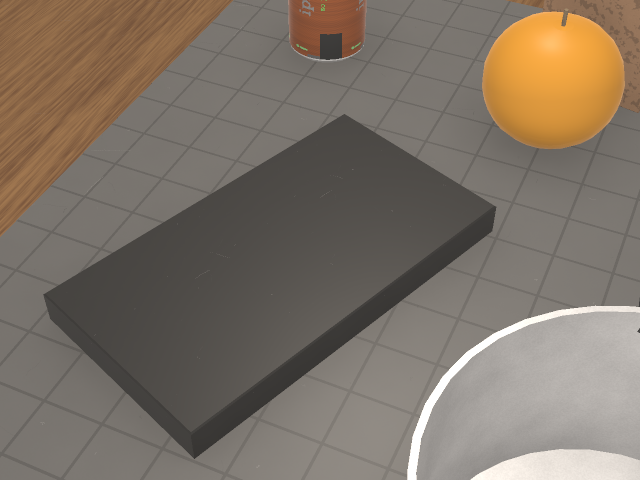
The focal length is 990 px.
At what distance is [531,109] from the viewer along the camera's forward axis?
0.565 meters

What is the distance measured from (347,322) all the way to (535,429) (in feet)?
0.346

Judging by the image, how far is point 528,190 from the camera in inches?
22.91

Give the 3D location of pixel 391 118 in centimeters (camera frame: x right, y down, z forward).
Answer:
(4.6, -7.8, 63.2)

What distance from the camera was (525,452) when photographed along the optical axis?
445 mm

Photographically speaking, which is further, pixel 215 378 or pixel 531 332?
pixel 215 378

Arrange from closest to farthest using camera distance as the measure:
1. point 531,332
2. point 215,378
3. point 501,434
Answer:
1. point 531,332
2. point 501,434
3. point 215,378

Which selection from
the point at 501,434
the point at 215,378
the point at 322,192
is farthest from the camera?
the point at 322,192

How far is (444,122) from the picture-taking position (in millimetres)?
629

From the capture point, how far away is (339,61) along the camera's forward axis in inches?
26.69

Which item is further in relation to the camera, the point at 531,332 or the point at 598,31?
the point at 598,31

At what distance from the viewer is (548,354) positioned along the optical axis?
0.400m

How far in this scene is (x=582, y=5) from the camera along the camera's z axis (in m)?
0.614

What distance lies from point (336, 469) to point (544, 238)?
19.1 cm

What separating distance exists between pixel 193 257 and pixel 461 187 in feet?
0.509

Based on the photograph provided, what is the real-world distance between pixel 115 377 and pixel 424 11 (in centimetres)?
38.3

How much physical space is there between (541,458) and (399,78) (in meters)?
0.304

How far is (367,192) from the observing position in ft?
1.805

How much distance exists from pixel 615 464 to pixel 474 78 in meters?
0.305

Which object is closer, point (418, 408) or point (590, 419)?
point (590, 419)

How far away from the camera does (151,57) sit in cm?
208.6

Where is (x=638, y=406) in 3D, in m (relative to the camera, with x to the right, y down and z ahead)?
(0.136, 0.071, 0.423)

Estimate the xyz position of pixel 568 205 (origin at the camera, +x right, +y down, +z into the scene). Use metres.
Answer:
(0.144, -0.020, 0.573)
